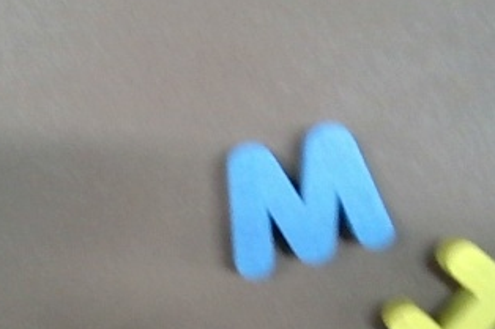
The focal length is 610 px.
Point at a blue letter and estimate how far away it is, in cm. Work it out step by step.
Position in the image: (303, 205)
Opposite edges: (230, 216), (373, 180)
Span in pixels = sqrt((373 - 230)^2 + (216 - 180)^2) = 147 px
Actual span ≈ 3.5 cm
Depth = focal length * actual span / span in pixels = 610 * 3.5 / 147 = 14.5 cm
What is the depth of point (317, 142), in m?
0.143
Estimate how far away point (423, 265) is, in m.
0.151
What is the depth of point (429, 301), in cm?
15.1
